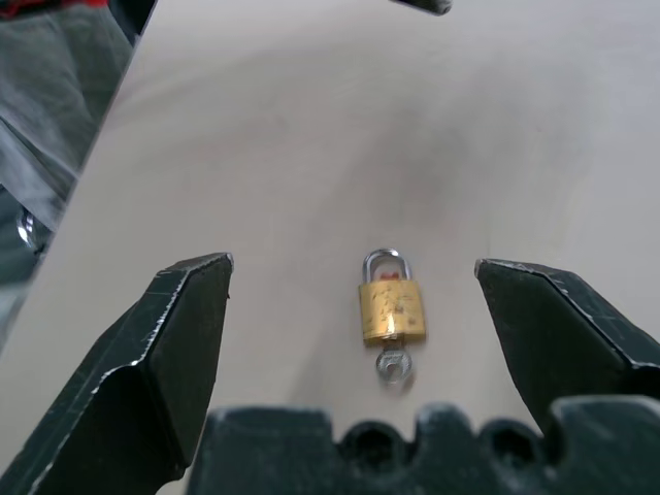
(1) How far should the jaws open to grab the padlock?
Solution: 22 mm.
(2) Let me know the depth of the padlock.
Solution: 145 mm.
